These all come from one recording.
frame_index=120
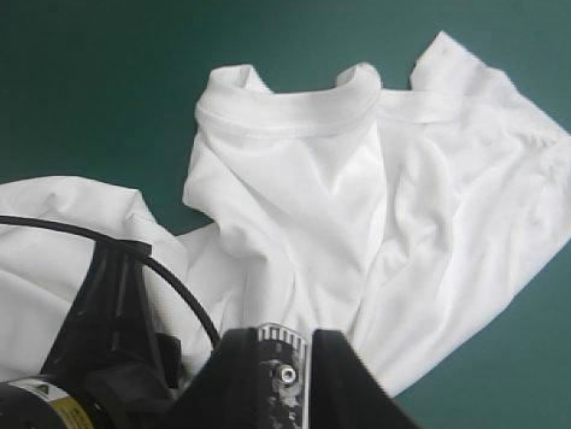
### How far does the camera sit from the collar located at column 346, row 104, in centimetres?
37.2 cm.

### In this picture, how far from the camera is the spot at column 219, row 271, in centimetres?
35.2 cm.

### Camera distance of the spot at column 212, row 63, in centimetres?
38.0 cm.

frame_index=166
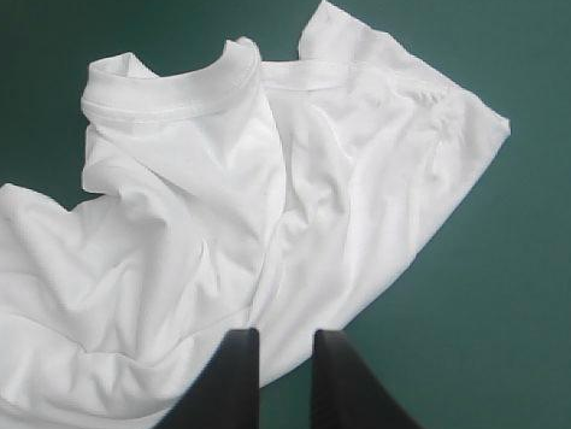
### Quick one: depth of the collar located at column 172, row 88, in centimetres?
36.7 cm.

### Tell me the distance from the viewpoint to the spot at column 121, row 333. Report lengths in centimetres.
34.6 cm.

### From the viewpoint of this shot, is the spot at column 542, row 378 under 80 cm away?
Yes.

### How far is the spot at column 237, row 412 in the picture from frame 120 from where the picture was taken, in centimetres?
8.7 cm.

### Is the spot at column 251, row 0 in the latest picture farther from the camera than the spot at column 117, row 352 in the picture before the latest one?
Yes.

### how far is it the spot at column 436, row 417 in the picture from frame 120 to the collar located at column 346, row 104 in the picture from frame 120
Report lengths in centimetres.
19.4 cm.

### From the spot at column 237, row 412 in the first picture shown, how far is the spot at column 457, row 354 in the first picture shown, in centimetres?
29.2 cm.

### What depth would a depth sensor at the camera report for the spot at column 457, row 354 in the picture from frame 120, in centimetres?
35.3 cm.

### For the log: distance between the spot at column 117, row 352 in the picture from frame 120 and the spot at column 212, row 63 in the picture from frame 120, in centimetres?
20.7 cm.

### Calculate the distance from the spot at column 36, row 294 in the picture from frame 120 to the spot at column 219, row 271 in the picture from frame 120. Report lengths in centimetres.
10.9 cm.

